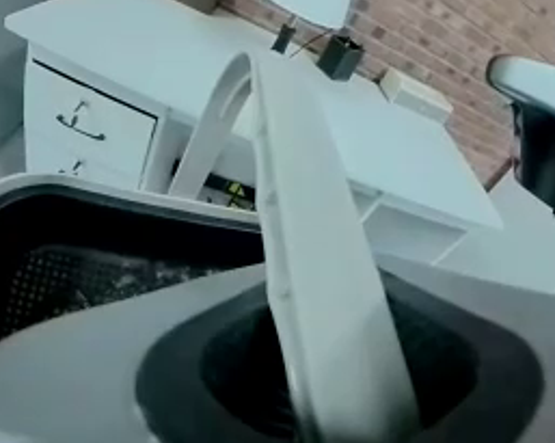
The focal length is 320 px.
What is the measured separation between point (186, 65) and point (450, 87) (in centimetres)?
102.7

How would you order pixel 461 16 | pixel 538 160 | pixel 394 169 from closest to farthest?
pixel 538 160 < pixel 394 169 < pixel 461 16

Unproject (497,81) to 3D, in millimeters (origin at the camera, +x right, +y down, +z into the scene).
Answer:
(136, -78, 159)

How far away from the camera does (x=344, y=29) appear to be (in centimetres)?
94.6

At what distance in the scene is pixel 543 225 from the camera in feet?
3.98

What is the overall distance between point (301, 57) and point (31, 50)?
739 millimetres

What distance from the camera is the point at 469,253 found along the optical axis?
1.60 m

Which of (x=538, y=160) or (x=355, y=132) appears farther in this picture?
(x=355, y=132)

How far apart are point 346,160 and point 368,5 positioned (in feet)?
2.06

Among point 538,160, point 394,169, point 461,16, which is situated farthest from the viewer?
point 461,16

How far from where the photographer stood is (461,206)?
2.465 ft

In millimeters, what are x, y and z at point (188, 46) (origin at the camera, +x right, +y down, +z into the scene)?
(-221, -392, 679)

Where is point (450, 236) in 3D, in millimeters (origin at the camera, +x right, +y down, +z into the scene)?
(476, 66, 863)

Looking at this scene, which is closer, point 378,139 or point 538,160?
point 538,160

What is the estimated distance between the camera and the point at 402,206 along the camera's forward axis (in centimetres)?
70.2

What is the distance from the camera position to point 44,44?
0.47 metres

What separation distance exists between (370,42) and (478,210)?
0.68 meters

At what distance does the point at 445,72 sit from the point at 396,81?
0.850 ft

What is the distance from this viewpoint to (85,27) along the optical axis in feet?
1.80

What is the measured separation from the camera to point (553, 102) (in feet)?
0.47

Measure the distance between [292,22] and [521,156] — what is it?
0.63 meters

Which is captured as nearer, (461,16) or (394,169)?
(394,169)

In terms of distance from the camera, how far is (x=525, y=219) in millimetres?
1306
